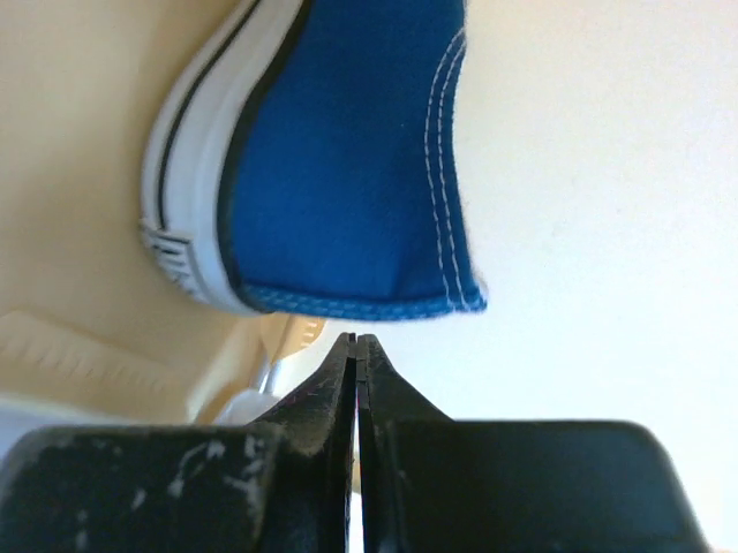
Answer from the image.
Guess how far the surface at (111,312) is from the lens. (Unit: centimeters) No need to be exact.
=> 10 centimeters
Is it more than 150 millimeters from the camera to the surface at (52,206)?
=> Nope
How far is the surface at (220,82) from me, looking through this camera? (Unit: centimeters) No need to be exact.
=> 10 centimeters
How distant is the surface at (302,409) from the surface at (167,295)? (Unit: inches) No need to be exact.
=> 2 inches
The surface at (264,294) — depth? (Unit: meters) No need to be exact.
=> 0.11 meters
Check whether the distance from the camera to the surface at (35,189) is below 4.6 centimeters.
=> Nope
